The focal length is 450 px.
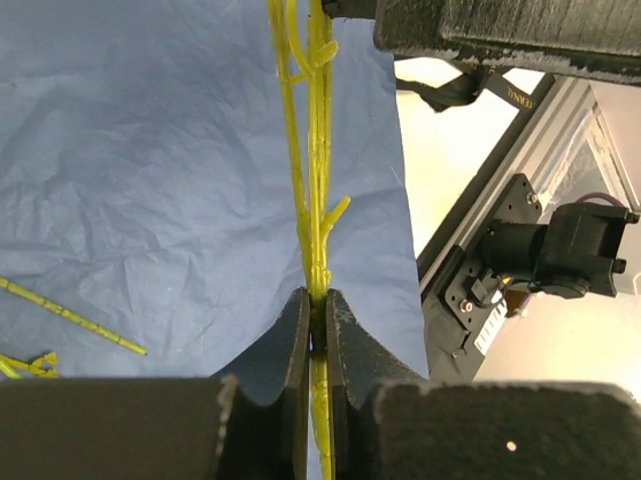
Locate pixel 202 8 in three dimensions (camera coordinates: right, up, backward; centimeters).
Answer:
(-8.6, 16.9, -32.9)

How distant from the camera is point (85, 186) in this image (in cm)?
29.5

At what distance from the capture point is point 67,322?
29.3 centimetres

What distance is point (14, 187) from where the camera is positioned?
27.4cm

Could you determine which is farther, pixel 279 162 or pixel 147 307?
pixel 279 162

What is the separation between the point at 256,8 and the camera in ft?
1.148

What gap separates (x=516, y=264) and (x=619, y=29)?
42.2 cm

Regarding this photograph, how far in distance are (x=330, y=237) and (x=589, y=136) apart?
1.557ft

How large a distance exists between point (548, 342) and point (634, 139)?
33.2cm

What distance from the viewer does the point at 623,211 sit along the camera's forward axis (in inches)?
15.72

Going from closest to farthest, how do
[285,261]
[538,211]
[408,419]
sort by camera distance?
[408,419] < [285,261] < [538,211]

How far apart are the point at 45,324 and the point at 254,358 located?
10.17 inches

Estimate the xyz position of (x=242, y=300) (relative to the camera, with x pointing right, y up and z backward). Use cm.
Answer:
(-6.2, -4.8, -36.0)

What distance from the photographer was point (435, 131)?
0.473m

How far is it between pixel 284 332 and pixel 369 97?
338 millimetres

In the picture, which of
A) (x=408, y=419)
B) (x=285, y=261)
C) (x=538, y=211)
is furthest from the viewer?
(x=538, y=211)

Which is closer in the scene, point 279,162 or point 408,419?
point 408,419

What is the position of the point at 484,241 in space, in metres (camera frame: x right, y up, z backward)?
(0.186, -0.002, -0.510)

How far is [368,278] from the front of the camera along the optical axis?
419 millimetres

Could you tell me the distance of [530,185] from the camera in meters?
0.556

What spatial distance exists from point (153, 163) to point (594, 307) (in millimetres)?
666

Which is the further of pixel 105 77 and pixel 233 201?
pixel 233 201

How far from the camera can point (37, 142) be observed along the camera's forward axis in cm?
28.0
